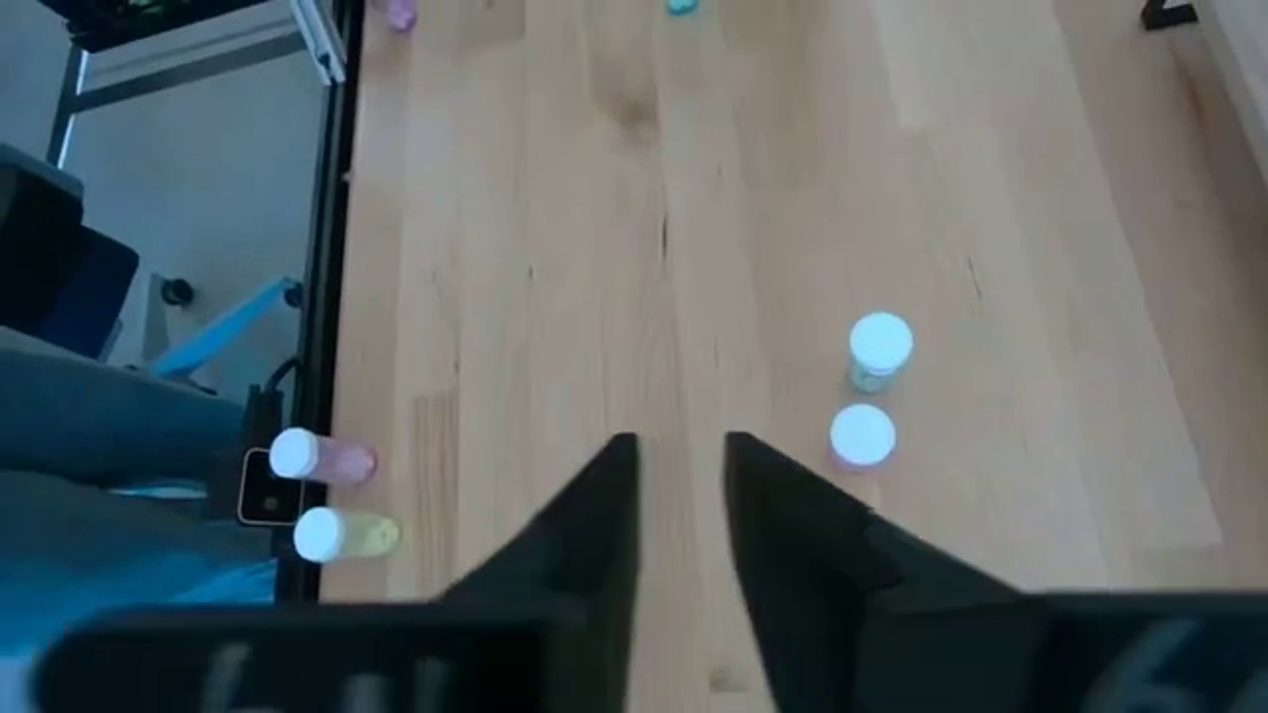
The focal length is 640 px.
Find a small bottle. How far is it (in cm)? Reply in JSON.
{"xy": [310, 456], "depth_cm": 34.9}
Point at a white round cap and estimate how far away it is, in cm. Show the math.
Position in the image: (864, 436)
Opposite edges: (831, 435), (894, 435)
Span in the image = 894 - 831 = 63 px
True span ≈ 2.6 cm
Depth = focal length × true span / span in the image = 640 × 2.6 / 63 = 26.4 cm
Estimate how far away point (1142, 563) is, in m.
0.284
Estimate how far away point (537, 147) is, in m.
0.438
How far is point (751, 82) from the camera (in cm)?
40.8
